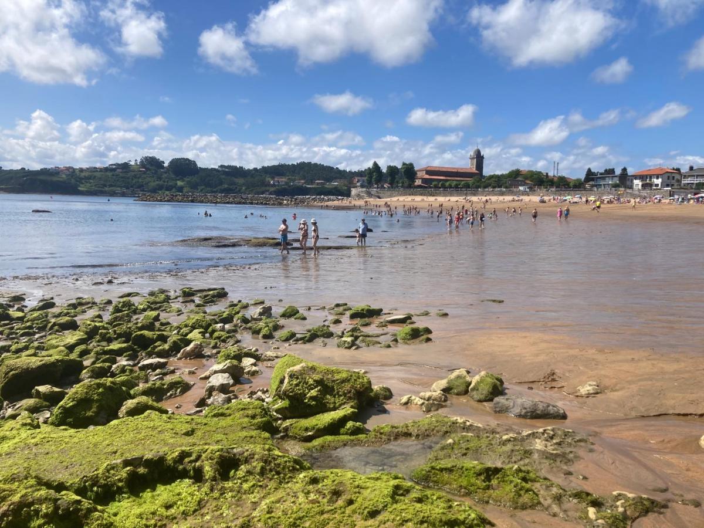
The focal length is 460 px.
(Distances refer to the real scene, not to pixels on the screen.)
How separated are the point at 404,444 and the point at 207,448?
2063 millimetres

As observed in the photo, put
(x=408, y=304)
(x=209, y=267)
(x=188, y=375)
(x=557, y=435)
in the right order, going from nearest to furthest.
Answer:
(x=557, y=435)
(x=188, y=375)
(x=408, y=304)
(x=209, y=267)

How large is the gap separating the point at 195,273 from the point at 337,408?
1761 centimetres

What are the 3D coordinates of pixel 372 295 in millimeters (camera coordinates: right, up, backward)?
(648, -1024, -14578)

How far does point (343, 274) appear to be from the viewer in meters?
19.7

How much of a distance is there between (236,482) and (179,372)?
5.05m

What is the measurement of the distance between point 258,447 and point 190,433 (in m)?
0.89

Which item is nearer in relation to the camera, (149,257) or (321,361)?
(321,361)

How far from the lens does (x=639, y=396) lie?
623 cm

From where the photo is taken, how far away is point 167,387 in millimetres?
7148

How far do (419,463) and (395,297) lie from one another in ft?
31.9

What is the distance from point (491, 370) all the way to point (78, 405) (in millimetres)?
6000

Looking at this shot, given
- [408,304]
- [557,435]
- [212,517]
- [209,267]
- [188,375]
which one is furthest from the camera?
[209,267]

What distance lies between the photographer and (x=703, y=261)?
19.1m

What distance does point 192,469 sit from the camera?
386 centimetres

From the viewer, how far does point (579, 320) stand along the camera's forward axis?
10.2 meters

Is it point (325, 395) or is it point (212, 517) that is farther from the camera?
point (325, 395)

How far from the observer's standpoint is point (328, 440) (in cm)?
496

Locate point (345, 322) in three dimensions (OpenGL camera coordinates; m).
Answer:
(-0.15, -1.45, -11.30)

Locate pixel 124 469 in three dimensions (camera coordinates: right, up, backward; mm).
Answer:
(-1894, -1709, -3783)

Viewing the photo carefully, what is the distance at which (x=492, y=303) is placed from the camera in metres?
12.3

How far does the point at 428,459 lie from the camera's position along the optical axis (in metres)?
4.55

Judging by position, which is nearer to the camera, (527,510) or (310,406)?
(527,510)
